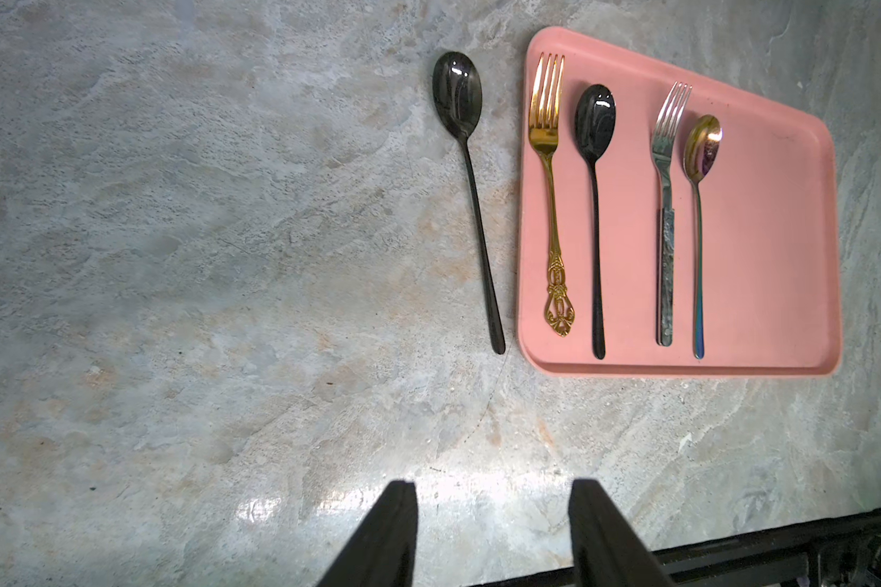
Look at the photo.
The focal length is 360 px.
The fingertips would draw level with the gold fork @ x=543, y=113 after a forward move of 26.1 centimetres.
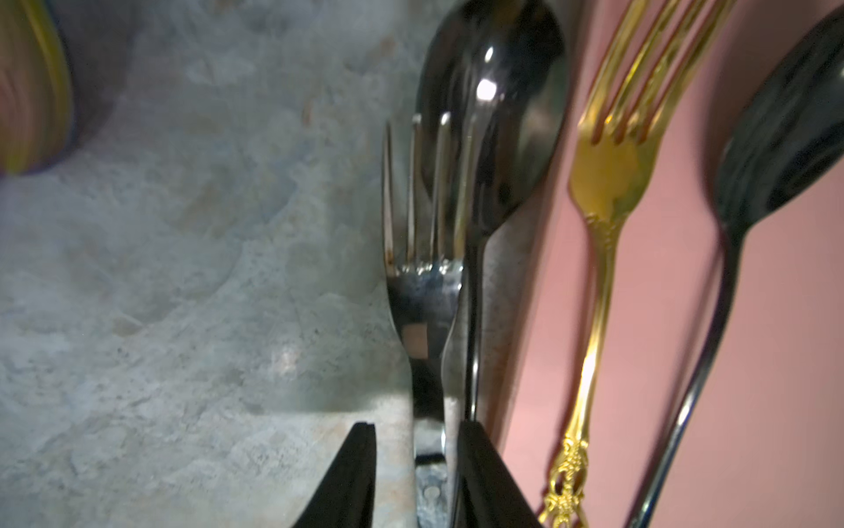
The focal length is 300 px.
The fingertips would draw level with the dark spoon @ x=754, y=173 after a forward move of 2.4 centimetres.
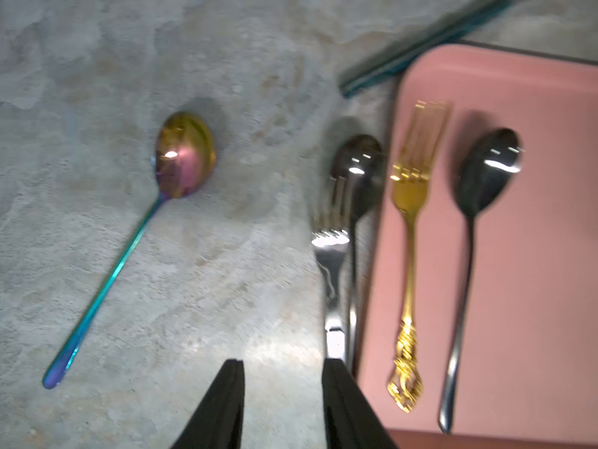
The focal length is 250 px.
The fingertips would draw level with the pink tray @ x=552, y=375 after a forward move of 6.3 centimetres.
